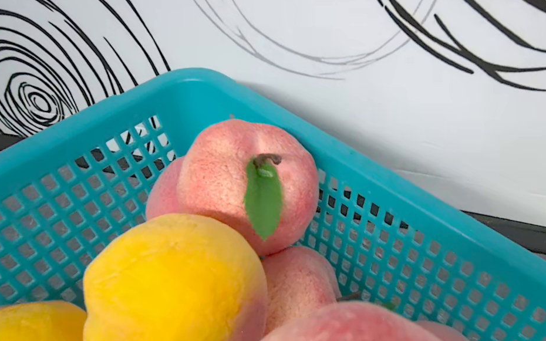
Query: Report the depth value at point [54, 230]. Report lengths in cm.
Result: Around 28 cm.
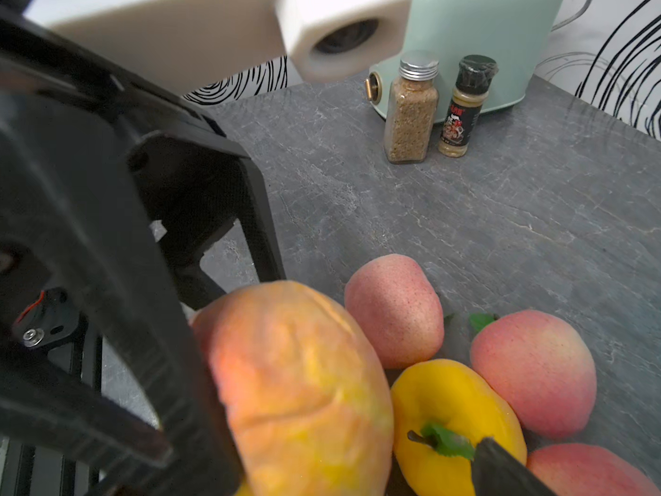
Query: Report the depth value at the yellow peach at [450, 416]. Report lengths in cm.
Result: Around 18 cm.
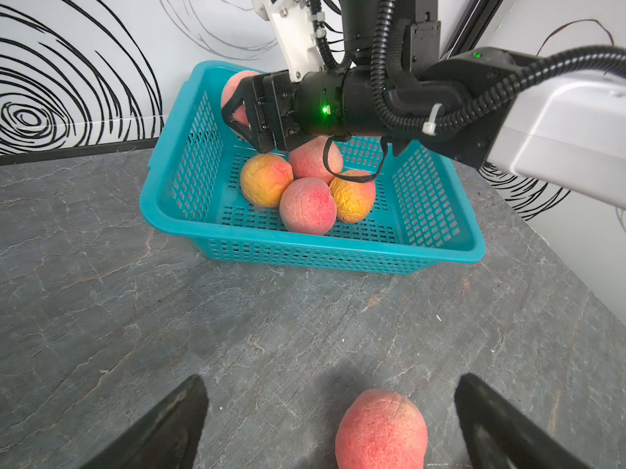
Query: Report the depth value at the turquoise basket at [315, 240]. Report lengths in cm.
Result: Around 24 cm.
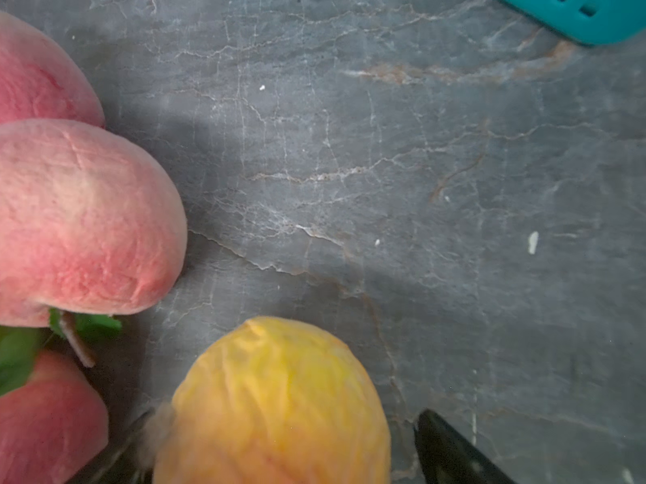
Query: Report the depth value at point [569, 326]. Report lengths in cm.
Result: Around 12 cm.
